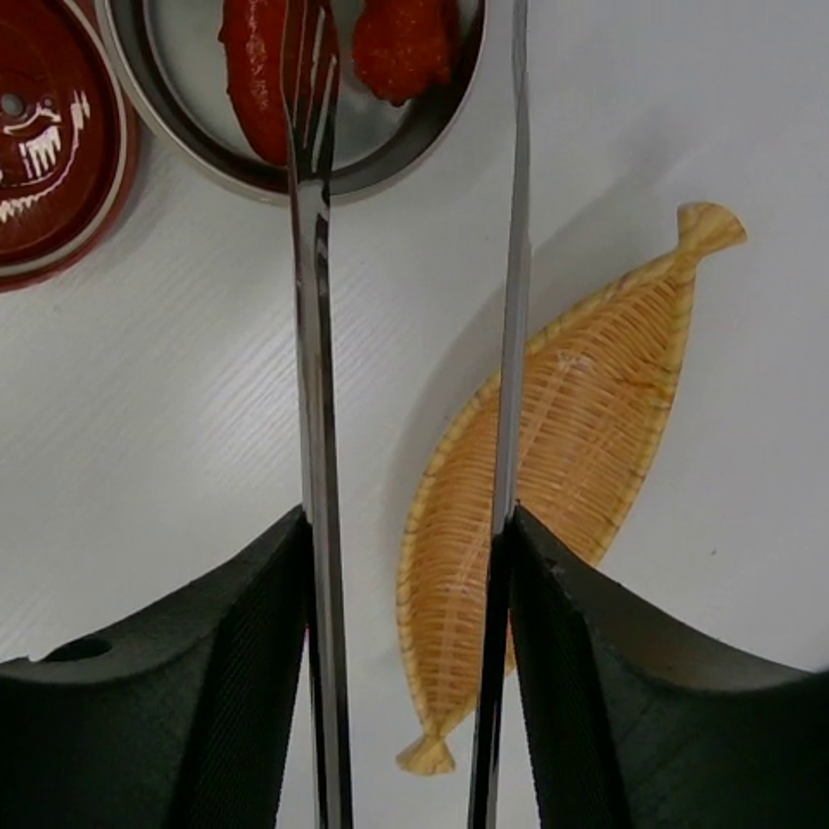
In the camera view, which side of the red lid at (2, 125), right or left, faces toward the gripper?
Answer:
right
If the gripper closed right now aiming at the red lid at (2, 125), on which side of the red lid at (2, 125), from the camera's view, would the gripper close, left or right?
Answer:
right
